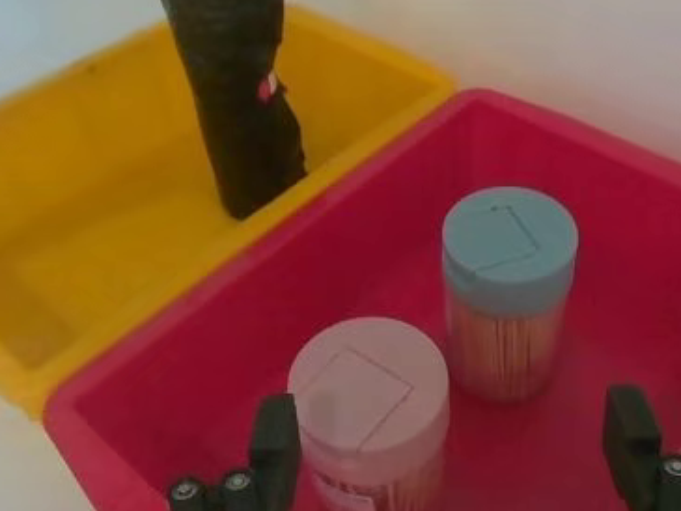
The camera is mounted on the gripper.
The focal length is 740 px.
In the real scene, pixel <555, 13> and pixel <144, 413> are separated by 277 mm, point to point.
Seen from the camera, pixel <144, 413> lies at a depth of 281 mm.
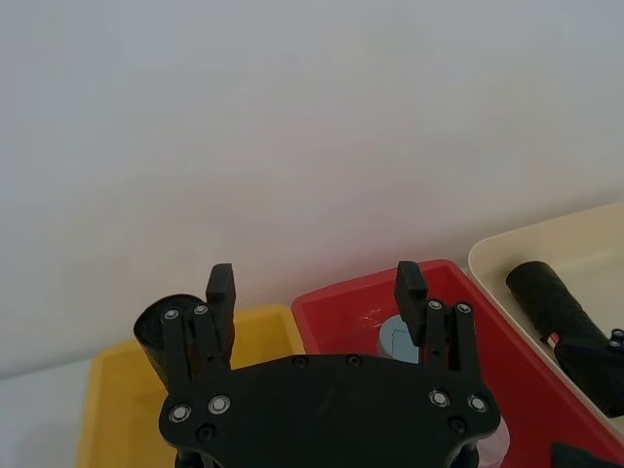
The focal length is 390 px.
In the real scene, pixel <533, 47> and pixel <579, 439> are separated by 340 mm, point to point.
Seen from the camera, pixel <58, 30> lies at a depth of 252 mm.
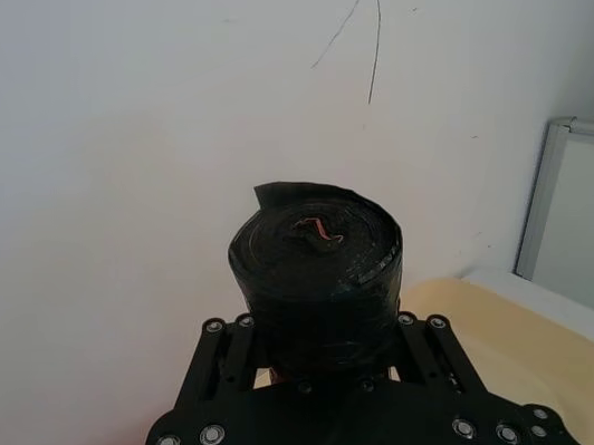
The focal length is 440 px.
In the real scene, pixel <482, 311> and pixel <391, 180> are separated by 211 mm, point to point.
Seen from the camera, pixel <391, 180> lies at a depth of 514 mm.
